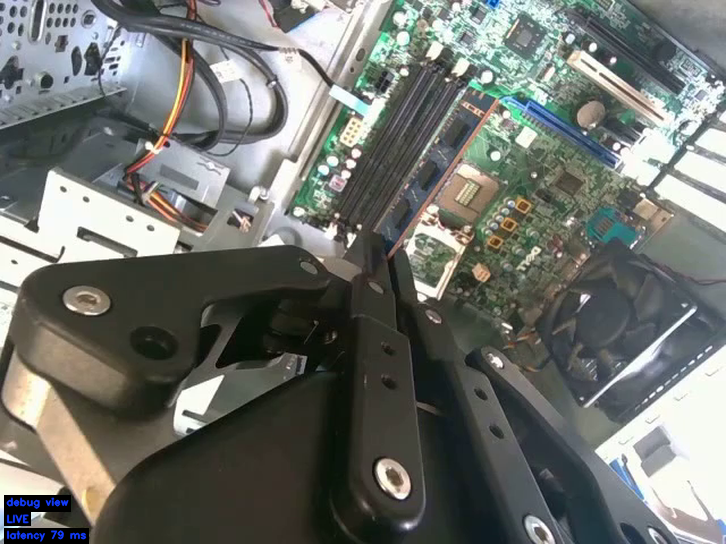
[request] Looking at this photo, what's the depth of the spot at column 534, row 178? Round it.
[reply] 0.36 m.
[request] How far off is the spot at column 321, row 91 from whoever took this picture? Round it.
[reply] 0.33 m.
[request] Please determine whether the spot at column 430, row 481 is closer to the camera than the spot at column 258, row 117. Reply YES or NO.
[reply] YES.
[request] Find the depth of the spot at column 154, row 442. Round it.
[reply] 0.06 m.
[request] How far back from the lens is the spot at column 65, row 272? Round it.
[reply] 0.07 m.
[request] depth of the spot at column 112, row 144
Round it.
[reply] 0.30 m.
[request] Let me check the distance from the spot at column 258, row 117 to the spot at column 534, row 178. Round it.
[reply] 0.22 m.
